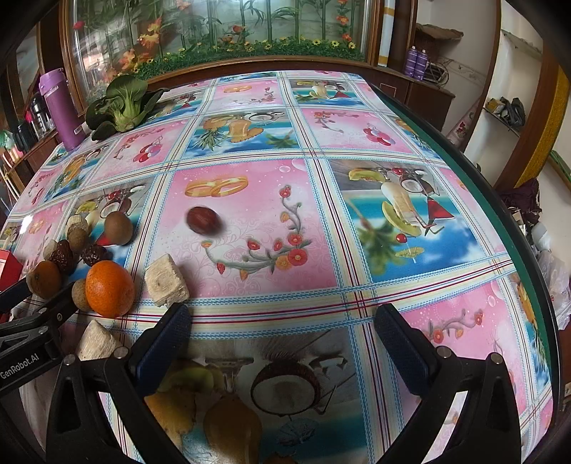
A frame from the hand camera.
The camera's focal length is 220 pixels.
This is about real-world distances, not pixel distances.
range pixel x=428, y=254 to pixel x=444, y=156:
0.194 metres
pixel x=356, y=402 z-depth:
0.082 metres
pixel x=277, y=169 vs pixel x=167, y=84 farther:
pixel x=167, y=84
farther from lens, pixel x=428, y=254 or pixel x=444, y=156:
pixel x=444, y=156
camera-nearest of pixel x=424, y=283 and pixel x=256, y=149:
pixel x=424, y=283
